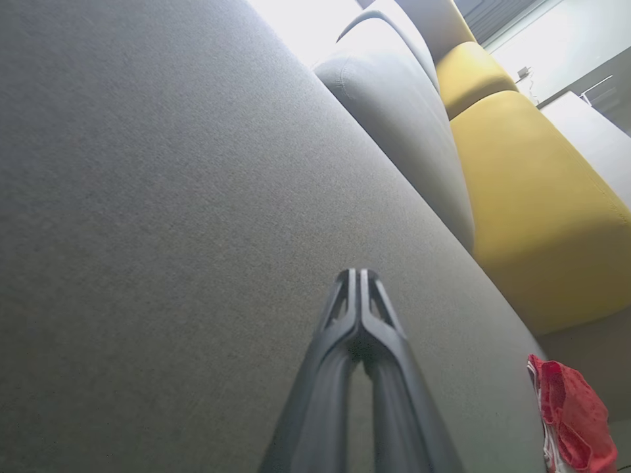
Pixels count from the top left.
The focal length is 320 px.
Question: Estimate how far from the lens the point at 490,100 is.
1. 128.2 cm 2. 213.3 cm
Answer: 1

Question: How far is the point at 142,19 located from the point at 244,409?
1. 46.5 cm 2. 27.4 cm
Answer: 2

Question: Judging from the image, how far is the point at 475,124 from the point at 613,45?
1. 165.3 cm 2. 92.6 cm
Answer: 2

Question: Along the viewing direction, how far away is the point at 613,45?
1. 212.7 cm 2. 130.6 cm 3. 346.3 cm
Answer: 2

